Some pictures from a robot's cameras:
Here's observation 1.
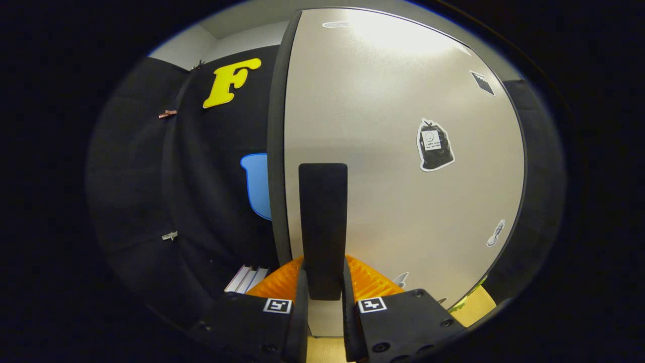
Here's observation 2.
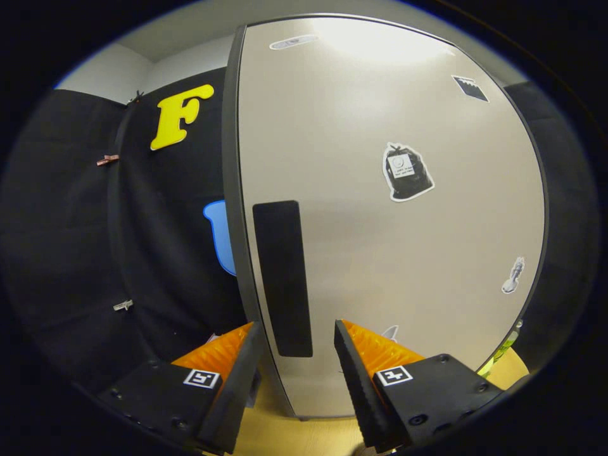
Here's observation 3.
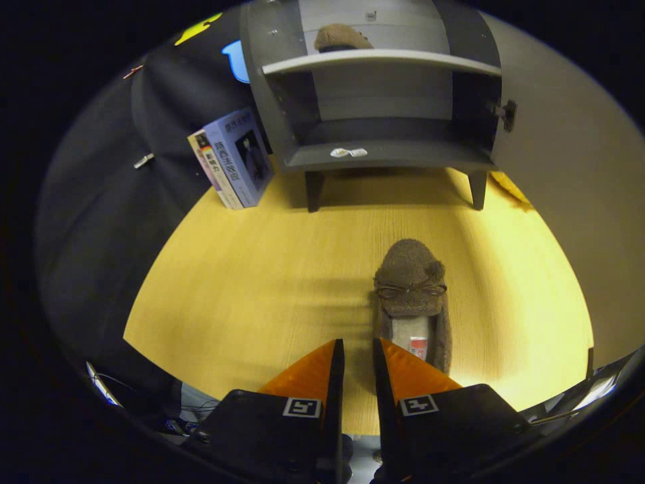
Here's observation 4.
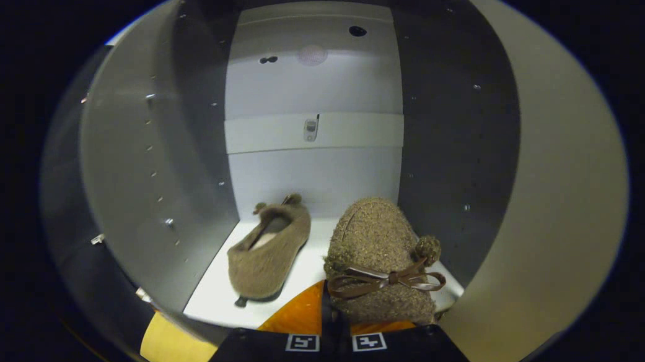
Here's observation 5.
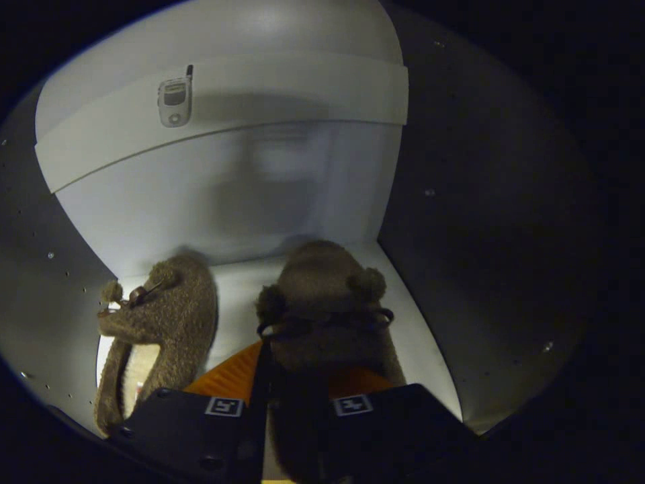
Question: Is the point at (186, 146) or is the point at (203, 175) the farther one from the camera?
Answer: the point at (203, 175)

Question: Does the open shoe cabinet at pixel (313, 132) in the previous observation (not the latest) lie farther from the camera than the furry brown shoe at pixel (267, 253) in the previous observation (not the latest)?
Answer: yes

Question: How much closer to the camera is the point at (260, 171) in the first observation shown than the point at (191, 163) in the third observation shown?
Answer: 9.7 centimeters

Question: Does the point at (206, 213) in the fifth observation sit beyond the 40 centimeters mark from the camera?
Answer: no

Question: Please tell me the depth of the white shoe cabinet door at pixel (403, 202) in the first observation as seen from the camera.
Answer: 12.8 centimeters

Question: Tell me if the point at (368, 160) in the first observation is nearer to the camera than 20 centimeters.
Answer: yes

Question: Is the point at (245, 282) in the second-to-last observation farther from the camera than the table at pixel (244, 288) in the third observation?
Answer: no

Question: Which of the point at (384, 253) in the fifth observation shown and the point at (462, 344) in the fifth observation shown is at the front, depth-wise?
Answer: the point at (462, 344) in the fifth observation shown

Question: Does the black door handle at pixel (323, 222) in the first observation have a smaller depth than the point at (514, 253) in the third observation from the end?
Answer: yes

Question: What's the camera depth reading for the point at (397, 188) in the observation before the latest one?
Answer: 40.3 centimeters

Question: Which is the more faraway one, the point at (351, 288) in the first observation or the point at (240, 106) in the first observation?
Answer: the point at (240, 106) in the first observation

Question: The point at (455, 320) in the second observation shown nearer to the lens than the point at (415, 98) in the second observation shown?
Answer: no

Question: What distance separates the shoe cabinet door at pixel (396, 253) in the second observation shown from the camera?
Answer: 15.1 centimeters

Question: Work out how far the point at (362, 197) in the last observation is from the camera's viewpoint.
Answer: 21.3 centimeters

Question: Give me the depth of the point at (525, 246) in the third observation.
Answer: 26.2 centimeters

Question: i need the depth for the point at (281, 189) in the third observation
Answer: 52.7 centimeters

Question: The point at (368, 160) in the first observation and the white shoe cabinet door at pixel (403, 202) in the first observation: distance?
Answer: 5.0 centimeters

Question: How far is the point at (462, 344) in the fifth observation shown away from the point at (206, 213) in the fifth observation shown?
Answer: 25.9 centimeters

